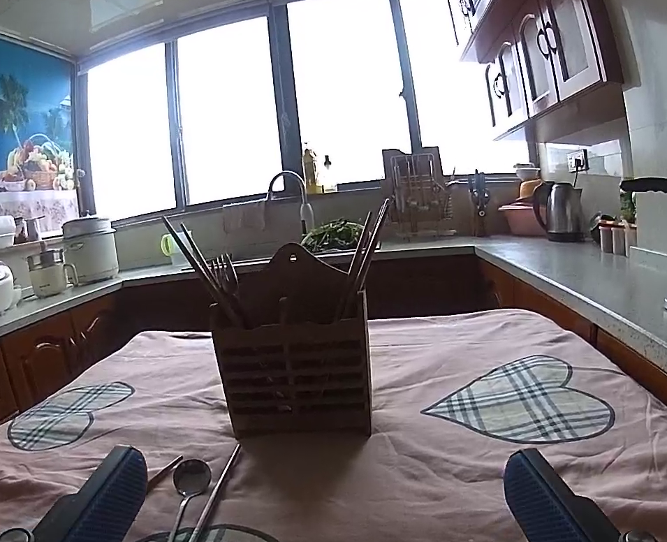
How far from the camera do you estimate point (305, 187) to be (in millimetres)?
2078

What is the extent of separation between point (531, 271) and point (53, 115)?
2.594 m

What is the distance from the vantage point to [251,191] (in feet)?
7.636

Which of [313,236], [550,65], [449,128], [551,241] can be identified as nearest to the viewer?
[550,65]

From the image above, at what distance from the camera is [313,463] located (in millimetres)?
343

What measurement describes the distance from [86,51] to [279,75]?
1.363 meters

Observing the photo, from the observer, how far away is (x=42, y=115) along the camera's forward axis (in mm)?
1967

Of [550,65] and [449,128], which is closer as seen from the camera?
[550,65]

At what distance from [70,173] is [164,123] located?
2.180ft

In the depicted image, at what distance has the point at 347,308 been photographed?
1.366 feet

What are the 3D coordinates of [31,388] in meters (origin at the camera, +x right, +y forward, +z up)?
(-0.952, 1.074, -0.341)

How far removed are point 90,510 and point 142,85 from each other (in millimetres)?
2778

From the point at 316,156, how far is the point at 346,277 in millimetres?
1775

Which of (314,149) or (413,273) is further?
(314,149)

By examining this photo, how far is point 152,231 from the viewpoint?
2.220 meters

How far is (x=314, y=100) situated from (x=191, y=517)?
225.2cm

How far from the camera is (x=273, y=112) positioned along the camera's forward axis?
88.95 inches

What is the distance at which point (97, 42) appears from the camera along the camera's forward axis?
219.5 centimetres

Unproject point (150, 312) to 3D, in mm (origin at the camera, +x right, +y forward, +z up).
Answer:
(-754, 1657, -158)

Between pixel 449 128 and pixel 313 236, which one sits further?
pixel 449 128

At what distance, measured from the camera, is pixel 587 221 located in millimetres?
1480

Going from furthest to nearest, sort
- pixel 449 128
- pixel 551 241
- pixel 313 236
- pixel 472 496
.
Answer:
pixel 449 128 > pixel 313 236 > pixel 551 241 > pixel 472 496

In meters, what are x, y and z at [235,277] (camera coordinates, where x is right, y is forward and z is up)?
(-0.099, 0.426, -0.006)
